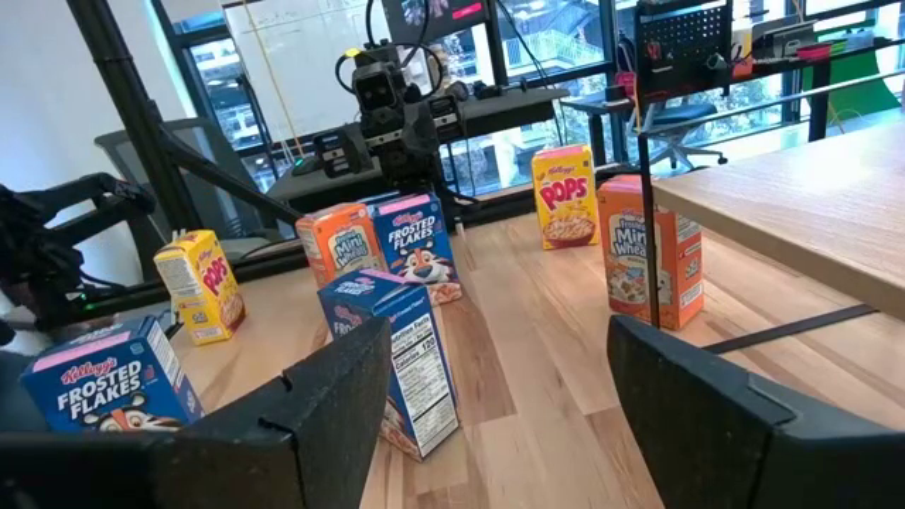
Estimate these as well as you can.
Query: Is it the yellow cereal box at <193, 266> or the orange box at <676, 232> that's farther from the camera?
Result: the yellow cereal box
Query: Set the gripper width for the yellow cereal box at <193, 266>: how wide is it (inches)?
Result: 3.0 in
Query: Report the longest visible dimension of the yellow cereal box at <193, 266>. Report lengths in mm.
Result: 131 mm
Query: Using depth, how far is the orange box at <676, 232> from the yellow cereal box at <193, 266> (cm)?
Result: 51.0 cm
